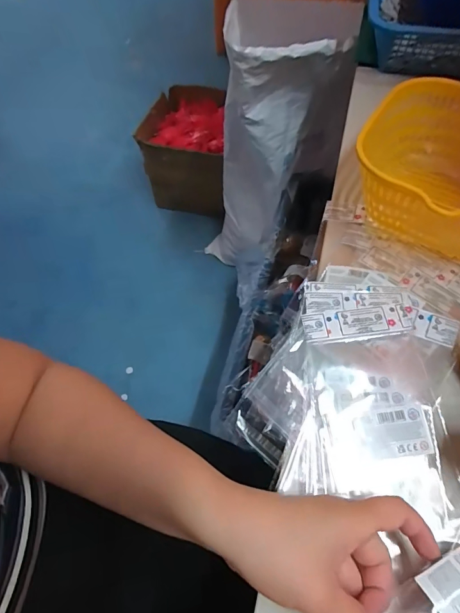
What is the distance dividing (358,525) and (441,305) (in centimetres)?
22.5

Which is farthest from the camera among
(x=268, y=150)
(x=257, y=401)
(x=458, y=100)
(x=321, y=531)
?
(x=268, y=150)

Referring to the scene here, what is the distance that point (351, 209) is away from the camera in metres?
0.429

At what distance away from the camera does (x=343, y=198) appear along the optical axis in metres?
0.441

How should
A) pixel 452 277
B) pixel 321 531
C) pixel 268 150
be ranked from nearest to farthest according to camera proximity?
1. pixel 321 531
2. pixel 452 277
3. pixel 268 150

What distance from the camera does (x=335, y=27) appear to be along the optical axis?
68.6 cm

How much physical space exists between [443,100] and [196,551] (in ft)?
1.846

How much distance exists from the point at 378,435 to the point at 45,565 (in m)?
0.347

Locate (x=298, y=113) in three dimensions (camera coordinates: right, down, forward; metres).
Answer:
(0.142, -0.387, 0.788)

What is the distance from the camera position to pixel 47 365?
0.331 m

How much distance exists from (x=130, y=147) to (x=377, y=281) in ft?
4.863

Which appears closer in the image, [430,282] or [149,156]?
[430,282]

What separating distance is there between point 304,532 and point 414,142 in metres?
0.440

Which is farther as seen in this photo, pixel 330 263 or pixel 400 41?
pixel 400 41

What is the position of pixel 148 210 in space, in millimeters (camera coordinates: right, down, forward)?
(-315, -373, 1555)

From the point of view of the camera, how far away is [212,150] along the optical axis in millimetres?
1209

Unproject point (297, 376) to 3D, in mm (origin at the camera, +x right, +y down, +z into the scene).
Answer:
(62, 64, 334)

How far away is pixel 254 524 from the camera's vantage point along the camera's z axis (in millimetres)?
219

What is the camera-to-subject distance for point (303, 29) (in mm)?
692

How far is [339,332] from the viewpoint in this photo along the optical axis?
1.138 feet

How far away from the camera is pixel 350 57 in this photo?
0.697 m

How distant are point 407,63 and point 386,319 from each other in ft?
1.315
